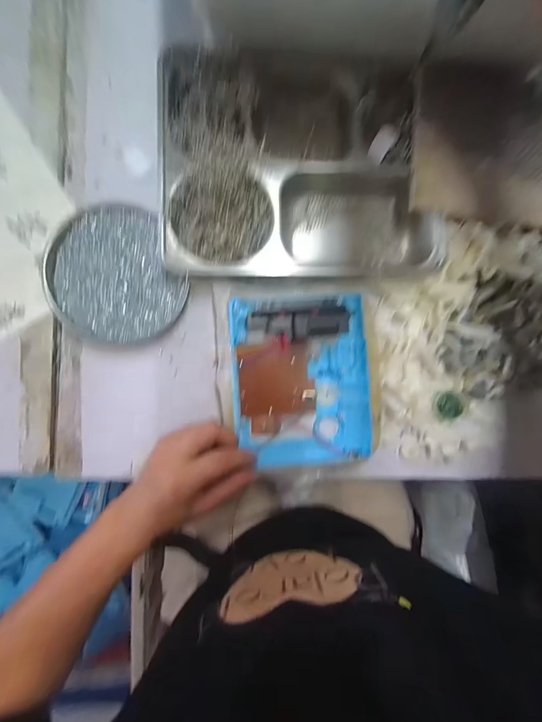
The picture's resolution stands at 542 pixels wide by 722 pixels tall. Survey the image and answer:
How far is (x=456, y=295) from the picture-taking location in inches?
12.77

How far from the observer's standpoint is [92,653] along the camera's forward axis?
672mm

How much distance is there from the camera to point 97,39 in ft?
1.061

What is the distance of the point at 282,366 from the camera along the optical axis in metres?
0.303

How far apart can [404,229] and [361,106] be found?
12.9 centimetres

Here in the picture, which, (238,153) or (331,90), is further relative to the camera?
(331,90)

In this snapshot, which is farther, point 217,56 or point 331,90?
point 331,90

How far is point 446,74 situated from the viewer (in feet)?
1.128

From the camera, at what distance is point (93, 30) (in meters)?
0.322

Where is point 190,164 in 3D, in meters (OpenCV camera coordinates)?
(-0.077, -0.187, 0.291)

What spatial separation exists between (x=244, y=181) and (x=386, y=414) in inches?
11.23

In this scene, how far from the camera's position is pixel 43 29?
0.313 m

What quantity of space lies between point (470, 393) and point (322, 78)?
14.95 inches

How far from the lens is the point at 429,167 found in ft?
0.980

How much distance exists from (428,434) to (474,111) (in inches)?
14.02

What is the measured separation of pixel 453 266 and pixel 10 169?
471mm

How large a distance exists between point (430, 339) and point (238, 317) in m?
0.223

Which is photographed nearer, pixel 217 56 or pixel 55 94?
pixel 217 56

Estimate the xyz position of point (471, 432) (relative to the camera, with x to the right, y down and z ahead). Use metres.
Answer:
(0.228, 0.081, 0.349)

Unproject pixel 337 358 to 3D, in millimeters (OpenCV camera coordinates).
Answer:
(68, -2, 314)

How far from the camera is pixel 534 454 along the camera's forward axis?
1.193 ft
